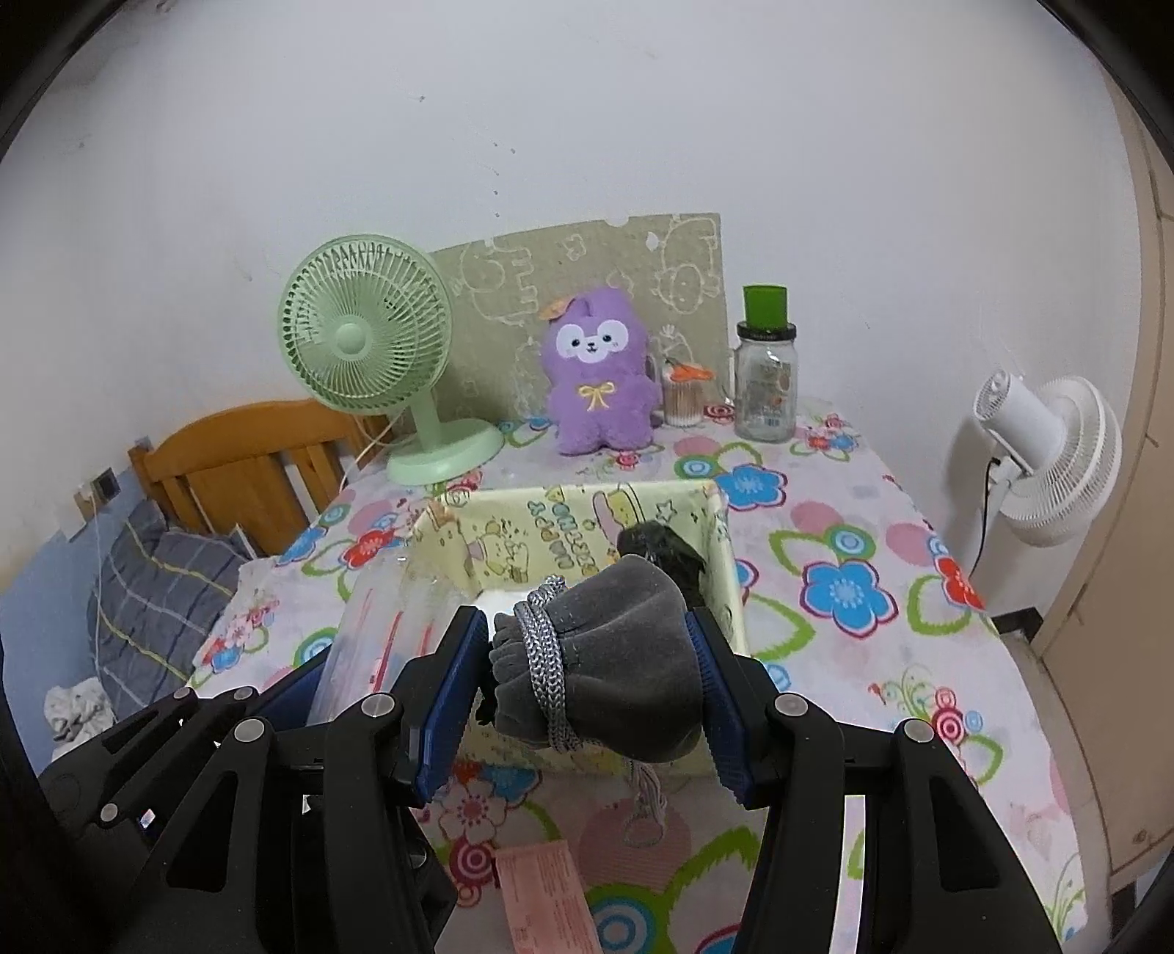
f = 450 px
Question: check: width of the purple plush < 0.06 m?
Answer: no

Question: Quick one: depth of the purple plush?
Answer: 0.527 m

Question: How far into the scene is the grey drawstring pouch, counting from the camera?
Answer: 0.096 m

